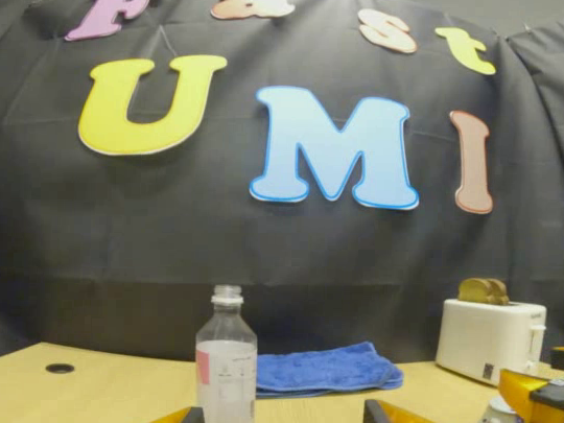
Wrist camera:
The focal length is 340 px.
depth from camera for point (x=149, y=175)
Give it in meters.
about 0.681 meters

Report the point-to-point distance between point (x=349, y=202) and point (x=324, y=54). Give it in meters.
about 0.490 meters

quick q: point (x=324, y=54) farther from cam than point (x=349, y=202)? Write 1 for yes and 0 for no.
1

Distance from camera: which is greater, point (x=262, y=296) or point (x=541, y=168)?
point (x=541, y=168)

